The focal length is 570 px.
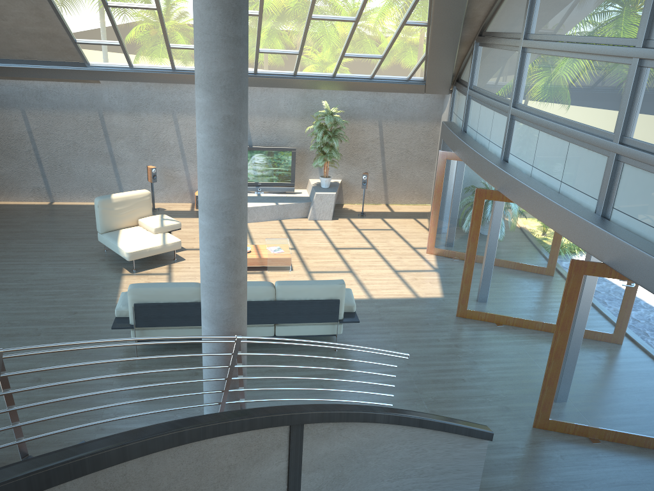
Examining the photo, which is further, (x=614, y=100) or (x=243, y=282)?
(x=614, y=100)

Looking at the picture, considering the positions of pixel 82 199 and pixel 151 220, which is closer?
pixel 151 220

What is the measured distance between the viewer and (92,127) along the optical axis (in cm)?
1196

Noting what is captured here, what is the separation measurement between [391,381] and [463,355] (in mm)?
1233

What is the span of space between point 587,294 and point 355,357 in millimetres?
2946

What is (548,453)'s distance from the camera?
5770 millimetres

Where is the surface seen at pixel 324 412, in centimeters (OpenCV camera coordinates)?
(-2, 102, 346)

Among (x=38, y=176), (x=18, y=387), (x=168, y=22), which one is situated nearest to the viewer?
(x=18, y=387)

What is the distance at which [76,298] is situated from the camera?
832cm

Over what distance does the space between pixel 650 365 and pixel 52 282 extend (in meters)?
8.12

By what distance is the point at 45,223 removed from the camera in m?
11.1

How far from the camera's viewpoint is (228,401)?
193 inches

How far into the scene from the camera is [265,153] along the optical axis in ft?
40.5

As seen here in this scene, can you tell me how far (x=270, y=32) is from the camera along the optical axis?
939 centimetres

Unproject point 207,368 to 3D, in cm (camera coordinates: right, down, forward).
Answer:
(-95, 97, 448)

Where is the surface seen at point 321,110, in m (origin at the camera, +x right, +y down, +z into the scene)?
(-0.12, -3.00, 12.57)

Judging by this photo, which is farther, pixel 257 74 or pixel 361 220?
pixel 361 220

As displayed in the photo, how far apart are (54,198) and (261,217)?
182 inches

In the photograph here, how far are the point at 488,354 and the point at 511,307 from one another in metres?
1.03

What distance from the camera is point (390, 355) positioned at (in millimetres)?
5627

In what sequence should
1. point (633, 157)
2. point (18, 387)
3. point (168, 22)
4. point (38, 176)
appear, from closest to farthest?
point (633, 157) < point (18, 387) < point (168, 22) < point (38, 176)

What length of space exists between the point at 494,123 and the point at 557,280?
2555 millimetres

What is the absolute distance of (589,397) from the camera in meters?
5.88
